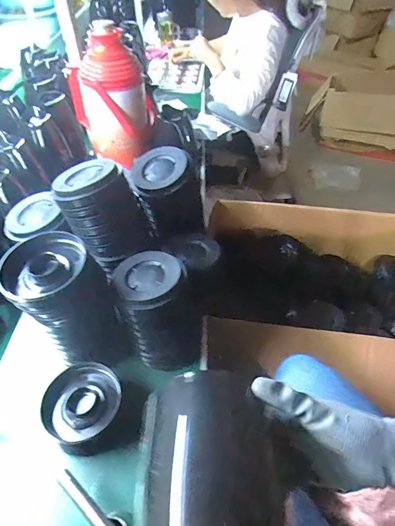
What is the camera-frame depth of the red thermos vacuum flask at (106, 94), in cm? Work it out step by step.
Edges: (92, 23), (138, 157)
Real size across the view: about 35.7 cm
Size in the image = sqrt((138 - 92)^2 + (157 - 23)^2) = 142 px
Focal length: about 350 px
Depth = focal length * real size / size in the image = 350 * 35.7 / 142 = 88.0 cm
